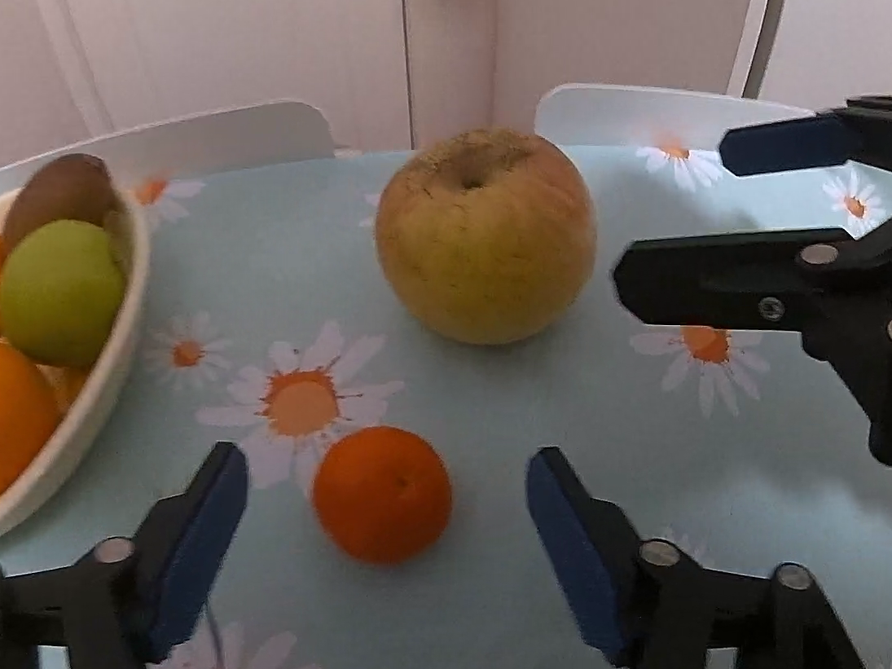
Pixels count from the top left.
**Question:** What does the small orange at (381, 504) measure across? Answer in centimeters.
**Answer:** Probably around 3.4 centimeters.

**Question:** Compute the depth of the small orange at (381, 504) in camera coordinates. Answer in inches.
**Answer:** I'd say 4.5 inches.

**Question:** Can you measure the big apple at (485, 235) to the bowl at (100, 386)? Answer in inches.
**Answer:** roughly 4.8 inches

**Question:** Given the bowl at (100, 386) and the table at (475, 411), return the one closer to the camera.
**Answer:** The bowl.

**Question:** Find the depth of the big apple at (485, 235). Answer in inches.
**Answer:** I'd estimate 5.1 inches.

